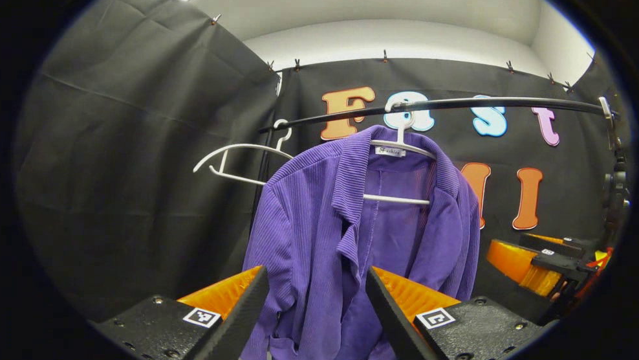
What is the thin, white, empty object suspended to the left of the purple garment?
It is a clothes hanger.

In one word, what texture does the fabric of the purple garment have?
Ribbed

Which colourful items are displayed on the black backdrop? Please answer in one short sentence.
Colourful letters are displayed on the black backdrop.

Work out how far the purple ribbed jacket located at (322, 226) is from the black rail located at (489, 103). Answer in meters. Roughly is fine.
Measured point to point, the purple ribbed jacket located at (322, 226) and the black rail located at (489, 103) are 0.33 metres apart.

which one closer to camera, the black rail located at (489, 103) or the spot at (200, 198)?
Comparing the black rail located at (489, 103) and the spot at (200, 198), the smaller distance from the camera belongs to the black rail located at (489, 103).

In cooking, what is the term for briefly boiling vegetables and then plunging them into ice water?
Blanching

